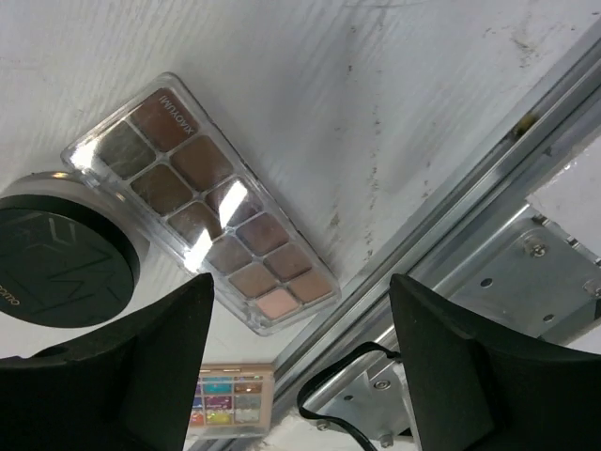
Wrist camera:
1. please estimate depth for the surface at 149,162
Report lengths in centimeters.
14.2 centimeters.
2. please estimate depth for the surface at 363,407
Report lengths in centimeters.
22.7 centimeters.
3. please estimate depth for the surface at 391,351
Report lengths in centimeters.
20.4 centimeters.
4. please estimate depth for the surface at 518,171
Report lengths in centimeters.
16.7 centimeters.
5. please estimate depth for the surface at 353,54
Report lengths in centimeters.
13.1 centimeters.
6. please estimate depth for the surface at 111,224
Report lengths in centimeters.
14.4 centimeters.
